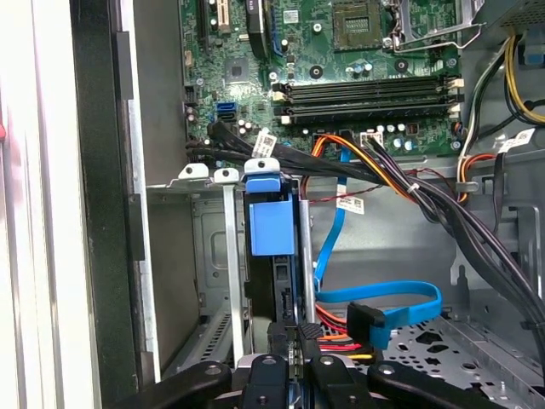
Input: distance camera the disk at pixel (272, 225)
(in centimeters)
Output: 17
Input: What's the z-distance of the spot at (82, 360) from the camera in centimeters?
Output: 35
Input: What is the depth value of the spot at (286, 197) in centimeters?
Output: 18
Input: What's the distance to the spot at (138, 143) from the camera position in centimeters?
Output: 16
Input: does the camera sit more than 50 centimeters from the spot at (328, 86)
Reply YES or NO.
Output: NO
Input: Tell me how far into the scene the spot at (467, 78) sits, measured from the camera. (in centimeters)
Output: 30
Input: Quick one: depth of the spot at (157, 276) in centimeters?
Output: 22
